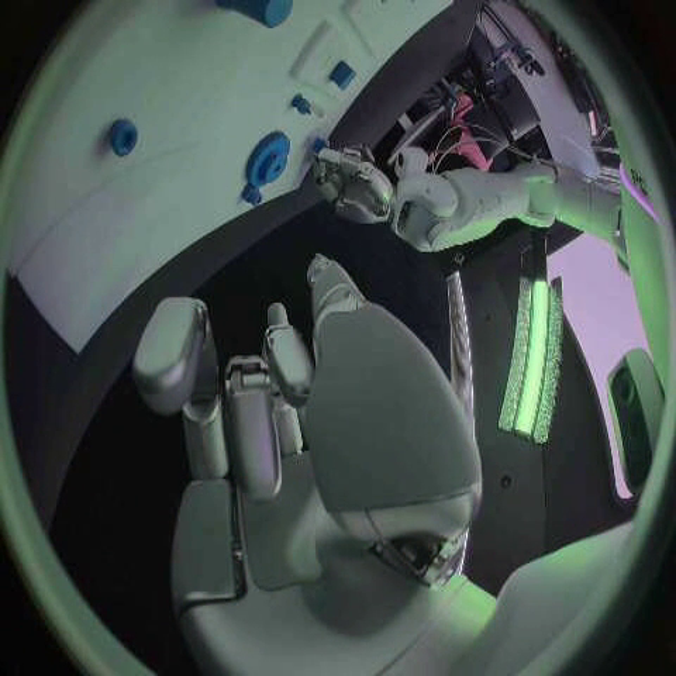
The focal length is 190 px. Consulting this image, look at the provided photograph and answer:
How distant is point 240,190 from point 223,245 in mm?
105

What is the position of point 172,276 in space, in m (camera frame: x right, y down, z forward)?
(-0.205, -0.063, 0.186)

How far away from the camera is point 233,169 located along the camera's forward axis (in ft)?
0.487

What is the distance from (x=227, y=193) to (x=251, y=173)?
3.2cm

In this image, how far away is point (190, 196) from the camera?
0.124 m

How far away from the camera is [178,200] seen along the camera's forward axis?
113 mm

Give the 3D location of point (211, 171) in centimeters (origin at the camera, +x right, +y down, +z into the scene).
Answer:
(-11.0, -12.1, 12.5)

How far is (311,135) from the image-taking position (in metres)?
0.215

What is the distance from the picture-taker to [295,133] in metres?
0.181

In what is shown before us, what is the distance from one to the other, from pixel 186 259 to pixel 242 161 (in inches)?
4.92

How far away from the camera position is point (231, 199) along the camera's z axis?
0.605ft

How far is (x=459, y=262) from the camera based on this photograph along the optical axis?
254.8cm

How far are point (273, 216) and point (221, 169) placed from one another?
9.53 inches

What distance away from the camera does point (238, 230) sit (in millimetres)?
275

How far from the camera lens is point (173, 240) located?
0.140 meters

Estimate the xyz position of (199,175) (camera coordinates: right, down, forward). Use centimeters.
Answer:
(-11.5, -11.1, 11.5)
